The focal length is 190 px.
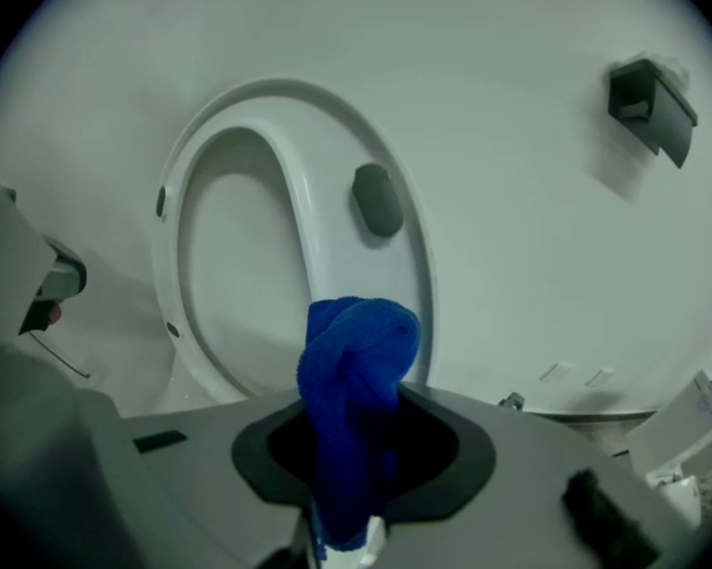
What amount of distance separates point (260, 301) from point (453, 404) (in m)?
0.18

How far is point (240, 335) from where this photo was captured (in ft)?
0.70

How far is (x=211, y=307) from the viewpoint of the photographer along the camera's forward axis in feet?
0.70

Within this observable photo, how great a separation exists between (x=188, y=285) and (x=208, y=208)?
12.2 centimetres

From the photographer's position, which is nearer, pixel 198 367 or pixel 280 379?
pixel 280 379

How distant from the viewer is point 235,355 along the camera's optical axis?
0.777 ft

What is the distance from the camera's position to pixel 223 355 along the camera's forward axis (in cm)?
25.0

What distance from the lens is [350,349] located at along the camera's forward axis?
0.07m

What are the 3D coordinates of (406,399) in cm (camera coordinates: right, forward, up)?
(2.3, 7.6, -5.2)

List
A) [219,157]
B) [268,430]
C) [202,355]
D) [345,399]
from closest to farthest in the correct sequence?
[268,430]
[345,399]
[219,157]
[202,355]

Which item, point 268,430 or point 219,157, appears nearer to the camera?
point 268,430

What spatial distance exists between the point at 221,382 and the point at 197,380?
0.06 meters

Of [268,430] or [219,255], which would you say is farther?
[219,255]

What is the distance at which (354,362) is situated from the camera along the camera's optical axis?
0.07m

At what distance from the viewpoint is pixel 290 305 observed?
6.56 inches

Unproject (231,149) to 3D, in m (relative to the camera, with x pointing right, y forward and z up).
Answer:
(-0.110, 0.130, 0.118)

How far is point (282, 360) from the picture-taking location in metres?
0.20

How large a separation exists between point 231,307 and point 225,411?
178 millimetres

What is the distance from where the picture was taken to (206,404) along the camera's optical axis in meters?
0.24

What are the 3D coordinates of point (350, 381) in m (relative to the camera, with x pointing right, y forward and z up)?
(-0.003, 0.074, -0.041)

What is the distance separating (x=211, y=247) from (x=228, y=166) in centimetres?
8.6

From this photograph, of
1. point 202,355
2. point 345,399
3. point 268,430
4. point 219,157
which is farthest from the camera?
point 202,355

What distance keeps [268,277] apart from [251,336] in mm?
89
